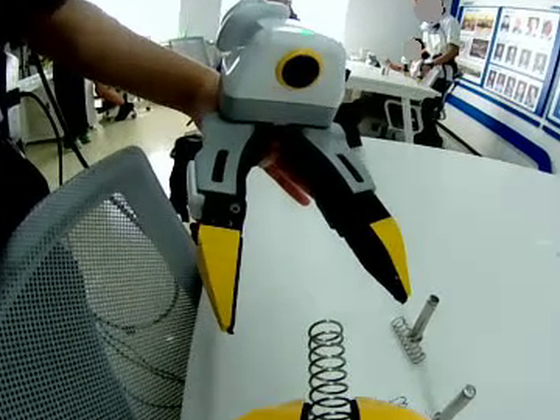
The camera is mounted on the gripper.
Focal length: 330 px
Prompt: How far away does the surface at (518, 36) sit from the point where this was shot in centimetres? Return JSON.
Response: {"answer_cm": 235.1}

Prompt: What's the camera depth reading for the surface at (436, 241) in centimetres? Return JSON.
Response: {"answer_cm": 44.8}

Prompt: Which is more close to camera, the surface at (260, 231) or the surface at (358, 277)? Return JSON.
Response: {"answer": "surface at (358, 277)"}

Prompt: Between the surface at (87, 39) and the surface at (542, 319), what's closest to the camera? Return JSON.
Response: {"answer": "surface at (87, 39)"}

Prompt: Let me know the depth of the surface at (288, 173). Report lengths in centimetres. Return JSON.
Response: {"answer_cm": 25.0}

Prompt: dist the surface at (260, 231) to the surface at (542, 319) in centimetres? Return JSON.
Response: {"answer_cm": 40.5}

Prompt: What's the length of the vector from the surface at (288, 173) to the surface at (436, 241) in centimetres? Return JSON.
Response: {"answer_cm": 30.9}

